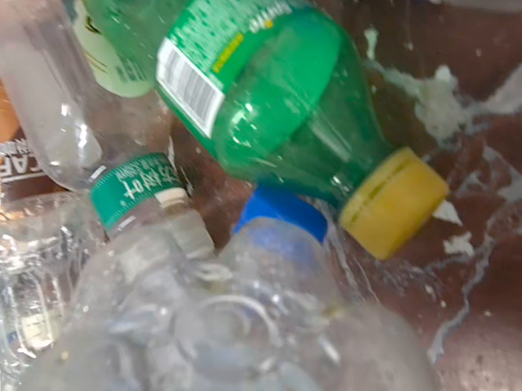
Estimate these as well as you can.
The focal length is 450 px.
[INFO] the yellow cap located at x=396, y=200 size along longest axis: 1.1 inches
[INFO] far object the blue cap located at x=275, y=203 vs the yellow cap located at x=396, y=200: the blue cap
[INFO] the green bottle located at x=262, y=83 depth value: 5.4 inches
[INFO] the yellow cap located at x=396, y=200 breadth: 0.8 inches
